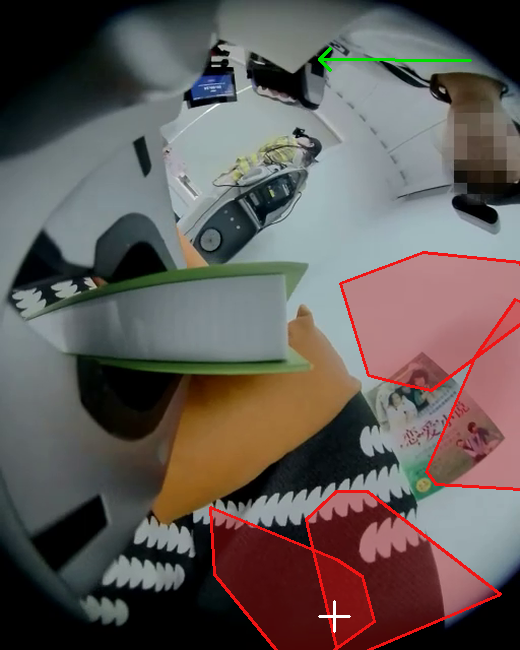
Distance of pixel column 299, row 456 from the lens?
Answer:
6.6 inches
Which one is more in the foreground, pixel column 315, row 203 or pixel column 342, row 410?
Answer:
pixel column 342, row 410
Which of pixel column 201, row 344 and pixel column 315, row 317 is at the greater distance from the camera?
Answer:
pixel column 315, row 317
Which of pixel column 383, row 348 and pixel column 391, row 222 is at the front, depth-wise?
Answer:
pixel column 383, row 348
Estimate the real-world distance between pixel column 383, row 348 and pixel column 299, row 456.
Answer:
12.4 inches
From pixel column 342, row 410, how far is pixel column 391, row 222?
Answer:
56.2 inches
